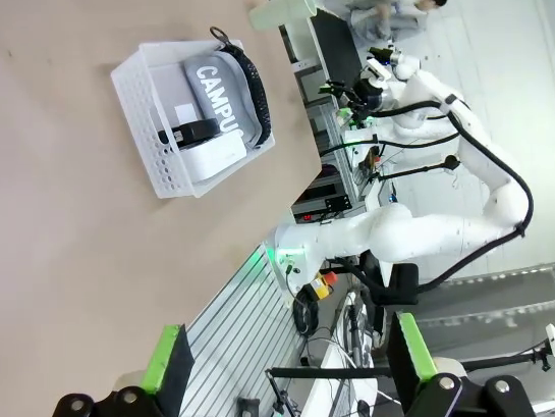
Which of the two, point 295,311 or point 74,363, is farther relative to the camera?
point 295,311

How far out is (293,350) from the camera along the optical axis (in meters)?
1.089

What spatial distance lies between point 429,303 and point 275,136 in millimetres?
2901

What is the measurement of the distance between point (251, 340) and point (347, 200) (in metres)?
1.382

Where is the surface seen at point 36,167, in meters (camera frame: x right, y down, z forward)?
(-0.261, -0.046, 0.340)

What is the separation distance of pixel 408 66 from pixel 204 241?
1.693 metres

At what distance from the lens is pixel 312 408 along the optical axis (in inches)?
36.82

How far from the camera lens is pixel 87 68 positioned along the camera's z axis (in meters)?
0.417

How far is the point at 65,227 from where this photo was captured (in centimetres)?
36.6

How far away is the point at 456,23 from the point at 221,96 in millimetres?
2861

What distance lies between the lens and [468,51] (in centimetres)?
263.3

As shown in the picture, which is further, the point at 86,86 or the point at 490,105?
the point at 490,105

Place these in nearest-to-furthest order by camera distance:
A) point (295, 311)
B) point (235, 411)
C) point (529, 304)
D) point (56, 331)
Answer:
point (56, 331) < point (235, 411) < point (295, 311) < point (529, 304)

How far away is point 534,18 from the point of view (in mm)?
2276

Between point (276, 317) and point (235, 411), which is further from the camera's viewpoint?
point (276, 317)

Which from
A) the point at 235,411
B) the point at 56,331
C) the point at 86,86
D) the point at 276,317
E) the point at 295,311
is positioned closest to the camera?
the point at 56,331

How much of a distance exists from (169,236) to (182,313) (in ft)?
0.379

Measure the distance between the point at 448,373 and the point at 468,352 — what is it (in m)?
3.059

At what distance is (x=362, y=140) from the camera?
77.52 inches

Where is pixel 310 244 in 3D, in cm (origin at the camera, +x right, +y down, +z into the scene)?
(9.2, 10.0, 103.7)

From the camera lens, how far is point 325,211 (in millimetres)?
2205

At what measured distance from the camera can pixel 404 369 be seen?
0.346 ft

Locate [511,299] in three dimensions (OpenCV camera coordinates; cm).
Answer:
(215.7, 81.4, 285.2)
